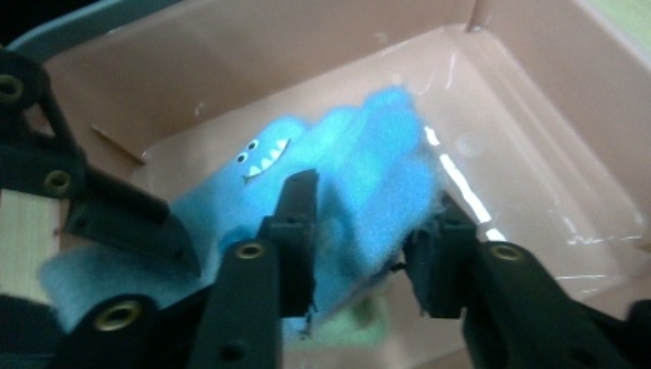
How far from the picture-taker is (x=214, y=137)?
211 mm

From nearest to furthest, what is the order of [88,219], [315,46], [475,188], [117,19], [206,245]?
[88,219], [206,245], [117,19], [475,188], [315,46]

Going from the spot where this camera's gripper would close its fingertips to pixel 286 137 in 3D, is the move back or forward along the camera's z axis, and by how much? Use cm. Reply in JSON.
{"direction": "forward", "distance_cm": 1.9}

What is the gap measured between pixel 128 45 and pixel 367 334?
0.577 ft

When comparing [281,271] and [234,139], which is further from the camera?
[234,139]

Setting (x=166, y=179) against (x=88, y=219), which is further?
(x=166, y=179)

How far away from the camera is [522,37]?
7.31 inches

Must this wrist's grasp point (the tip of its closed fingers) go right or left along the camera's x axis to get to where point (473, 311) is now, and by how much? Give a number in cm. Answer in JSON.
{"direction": "right", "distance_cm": 2.3}

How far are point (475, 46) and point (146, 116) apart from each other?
20.4 cm

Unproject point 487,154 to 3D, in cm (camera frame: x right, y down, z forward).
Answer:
(8.8, -1.6, 18.0)

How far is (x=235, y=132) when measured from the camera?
0.210 meters

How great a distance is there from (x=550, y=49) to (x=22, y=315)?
23.6 cm

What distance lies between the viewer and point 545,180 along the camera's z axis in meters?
0.170

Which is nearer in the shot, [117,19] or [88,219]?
[88,219]

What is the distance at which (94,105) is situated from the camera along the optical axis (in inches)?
6.89

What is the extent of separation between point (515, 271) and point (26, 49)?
20.1 centimetres

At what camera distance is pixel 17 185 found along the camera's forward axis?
0.261ft

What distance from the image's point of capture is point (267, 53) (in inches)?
7.46

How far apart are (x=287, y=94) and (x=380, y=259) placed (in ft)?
0.524

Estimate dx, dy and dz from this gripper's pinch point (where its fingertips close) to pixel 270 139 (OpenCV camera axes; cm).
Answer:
(-3.0, -2.4, 2.1)

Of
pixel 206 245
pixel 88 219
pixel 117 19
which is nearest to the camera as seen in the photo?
pixel 88 219

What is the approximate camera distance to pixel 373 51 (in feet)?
0.703

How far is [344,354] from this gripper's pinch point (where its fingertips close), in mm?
84

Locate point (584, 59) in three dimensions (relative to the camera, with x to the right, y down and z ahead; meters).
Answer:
(0.122, -0.059, 0.156)

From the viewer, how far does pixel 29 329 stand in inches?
3.19

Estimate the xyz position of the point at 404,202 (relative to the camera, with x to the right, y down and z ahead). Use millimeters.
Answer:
(19, 4, 78)

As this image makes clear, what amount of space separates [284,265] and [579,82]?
0.575 feet
